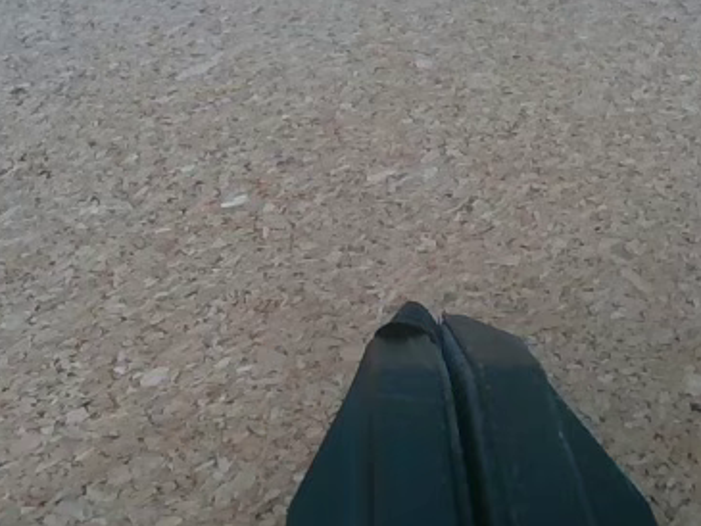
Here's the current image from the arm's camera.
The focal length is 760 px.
Taking 80 mm as the threshold, is the spot at [696, 325] beyond it from the camera?
Answer: yes
Is the spot at [279, 523] at a shallower depth than the spot at [571, 6]?
Answer: yes
Is the distance from the camera to the spot at [452, 127] greater than the distance to the spot at [550, 265]?
Answer: yes
How much distance separates the camera from the spot at [471, 260]?
Answer: The depth of the spot at [471, 260] is 118 mm.
Please tell me the depth of the spot at [58, 429] as seen from the camera.
Answer: The spot at [58, 429] appears at a camera distance of 99 mm.
Distance of the spot at [550, 265] relative to the spot at [471, 260]?
Answer: The vector from the spot at [471, 260] to the spot at [550, 265] has a length of 12 mm.
